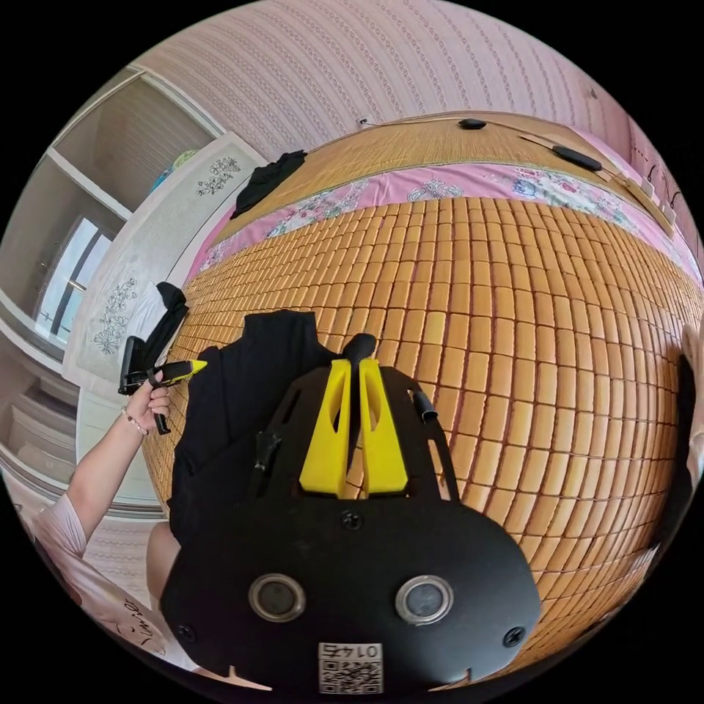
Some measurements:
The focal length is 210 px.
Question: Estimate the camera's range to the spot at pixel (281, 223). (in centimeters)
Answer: 55.4 cm

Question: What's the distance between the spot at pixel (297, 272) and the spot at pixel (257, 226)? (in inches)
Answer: 20.1 in

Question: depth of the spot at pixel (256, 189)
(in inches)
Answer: 35.8 in

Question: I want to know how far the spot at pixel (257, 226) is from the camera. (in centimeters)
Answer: 65.8 cm

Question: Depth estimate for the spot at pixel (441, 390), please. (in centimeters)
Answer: 19.8 cm

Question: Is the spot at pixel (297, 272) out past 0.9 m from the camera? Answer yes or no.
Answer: no

